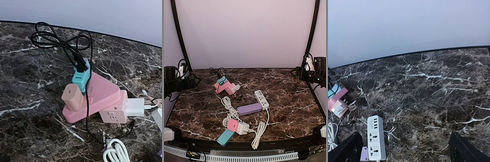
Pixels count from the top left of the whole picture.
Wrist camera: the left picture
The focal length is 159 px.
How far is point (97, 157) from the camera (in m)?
0.330
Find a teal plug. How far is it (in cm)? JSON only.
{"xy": [81, 76], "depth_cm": 33.0}
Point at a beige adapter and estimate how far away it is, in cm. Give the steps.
Position in the image: (72, 97)
Edge pixels: (67, 107), (78, 86)
Apparent span = sqrt((78 - 67)^2 + (107 - 86)^2) = 24 px
True span ≈ 4.7 cm
Depth = focal length * true span / apparent span = 159 * 4.7 / 24 = 31.1 cm
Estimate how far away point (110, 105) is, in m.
0.341
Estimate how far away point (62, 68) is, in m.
0.435
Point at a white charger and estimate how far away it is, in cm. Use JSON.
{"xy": [135, 106], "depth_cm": 34.4}
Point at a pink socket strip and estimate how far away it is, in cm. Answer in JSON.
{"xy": [102, 96], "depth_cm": 33.2}
